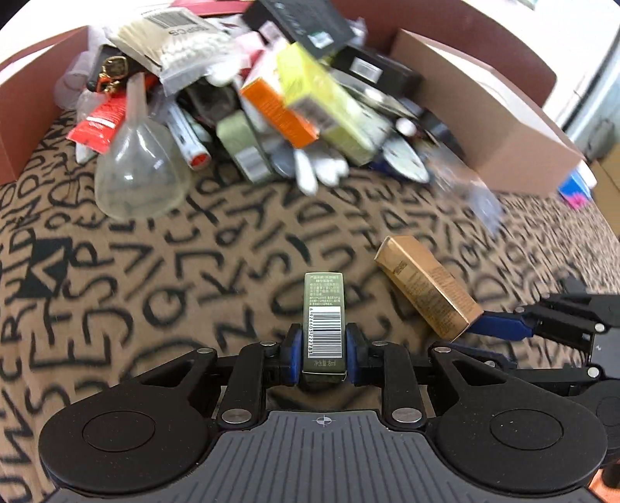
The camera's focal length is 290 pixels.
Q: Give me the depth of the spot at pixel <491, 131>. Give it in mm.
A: It's about 277 mm away.
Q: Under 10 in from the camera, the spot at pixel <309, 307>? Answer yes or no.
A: yes
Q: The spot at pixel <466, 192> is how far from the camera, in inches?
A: 11.5 in, roughly.
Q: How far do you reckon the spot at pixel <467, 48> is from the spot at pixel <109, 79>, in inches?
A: roughly 24.6 in
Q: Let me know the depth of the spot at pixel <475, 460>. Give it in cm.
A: 4.1 cm, roughly.
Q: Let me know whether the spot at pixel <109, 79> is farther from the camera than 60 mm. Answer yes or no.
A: yes
